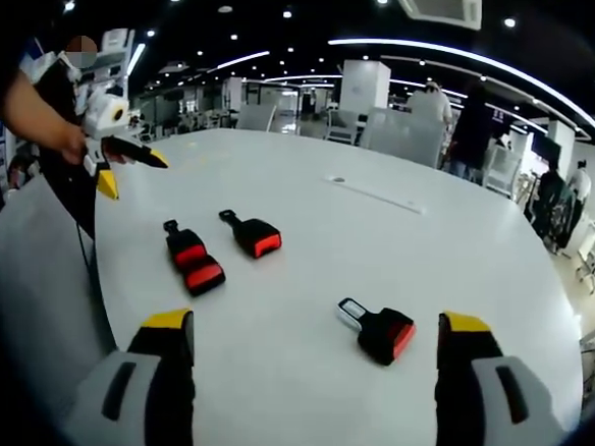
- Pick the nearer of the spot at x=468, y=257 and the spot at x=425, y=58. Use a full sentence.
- Between the spot at x=468, y=257 and the spot at x=425, y=58, the lens is nearest to the spot at x=468, y=257.
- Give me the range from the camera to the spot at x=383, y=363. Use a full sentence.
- The range from the camera to the spot at x=383, y=363 is 164 mm.
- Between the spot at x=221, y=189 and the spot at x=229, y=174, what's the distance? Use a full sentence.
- The distance from the spot at x=221, y=189 to the spot at x=229, y=174 is 118 mm.
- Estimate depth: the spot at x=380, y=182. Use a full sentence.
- The picture puts the spot at x=380, y=182 at a depth of 607 mm.
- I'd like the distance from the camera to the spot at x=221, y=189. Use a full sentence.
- From the viewpoint of this photo, the spot at x=221, y=189 is 502 mm away.
